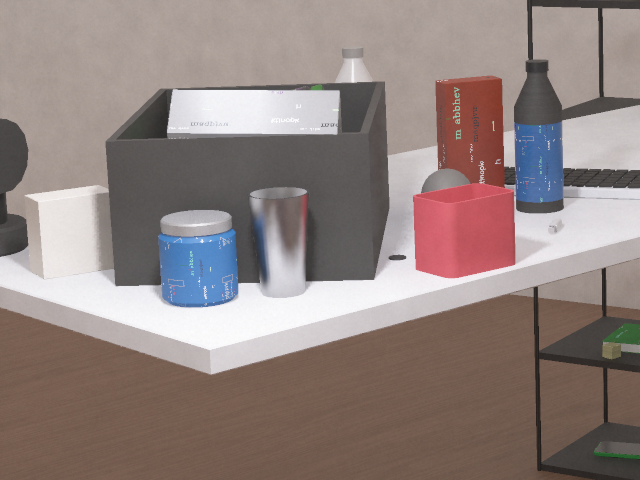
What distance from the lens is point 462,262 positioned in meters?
2.271

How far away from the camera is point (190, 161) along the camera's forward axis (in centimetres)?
226.5

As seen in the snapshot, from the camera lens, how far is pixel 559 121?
2573 millimetres

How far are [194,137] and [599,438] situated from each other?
1897mm

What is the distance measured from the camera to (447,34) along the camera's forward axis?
16.677 feet

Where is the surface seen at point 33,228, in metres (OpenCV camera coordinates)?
(-0.339, -0.014, 2.360)

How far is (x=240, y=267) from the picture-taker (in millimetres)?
2288

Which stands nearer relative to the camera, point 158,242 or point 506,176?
point 158,242

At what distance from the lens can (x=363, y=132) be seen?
224.9cm

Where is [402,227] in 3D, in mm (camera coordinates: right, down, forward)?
(105, -16, 2542)

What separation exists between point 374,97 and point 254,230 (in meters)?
0.361

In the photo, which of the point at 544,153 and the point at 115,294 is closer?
the point at 115,294

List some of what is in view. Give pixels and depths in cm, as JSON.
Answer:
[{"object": "jar", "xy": [198, 258], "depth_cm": 217.4}, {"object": "cup", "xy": [280, 239], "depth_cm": 219.6}]

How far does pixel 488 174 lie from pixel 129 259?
0.566m

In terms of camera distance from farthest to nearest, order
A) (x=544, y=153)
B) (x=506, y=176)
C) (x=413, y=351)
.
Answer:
(x=413, y=351) → (x=506, y=176) → (x=544, y=153)

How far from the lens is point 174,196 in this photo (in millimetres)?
2275

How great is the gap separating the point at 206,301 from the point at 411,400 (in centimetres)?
214.9

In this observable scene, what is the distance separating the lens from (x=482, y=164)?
8.618 feet
